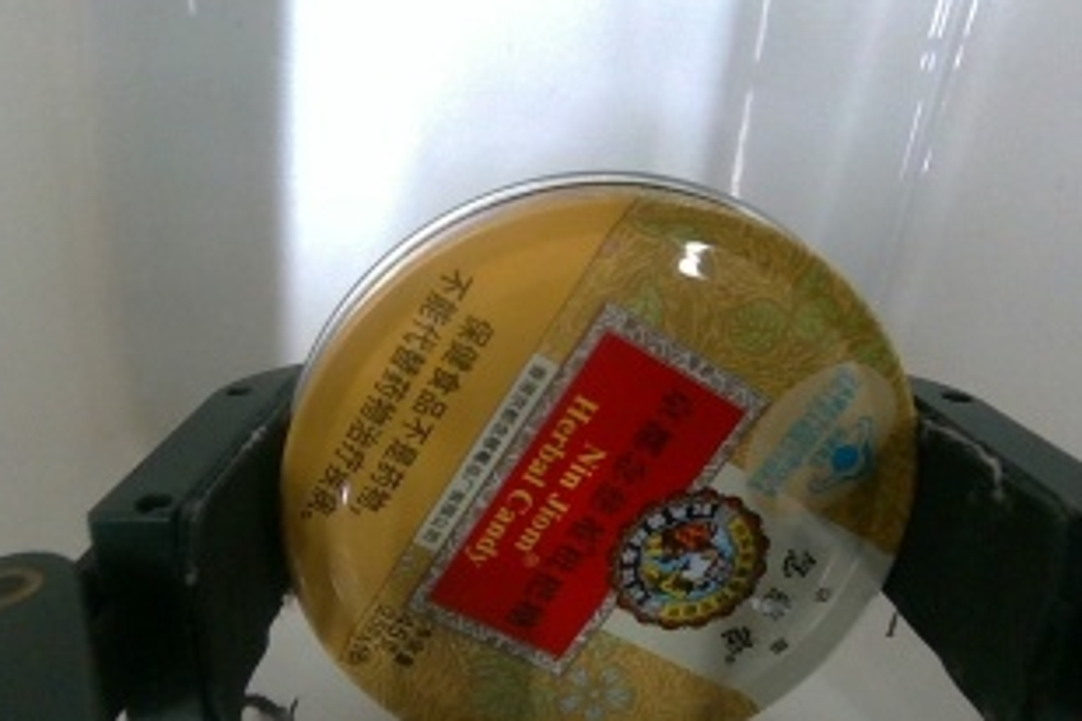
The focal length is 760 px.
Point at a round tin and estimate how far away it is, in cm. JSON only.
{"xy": [597, 474], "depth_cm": 7.8}
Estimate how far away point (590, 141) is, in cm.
14.0
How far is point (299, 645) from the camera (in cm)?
18.0
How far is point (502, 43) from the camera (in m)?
0.132
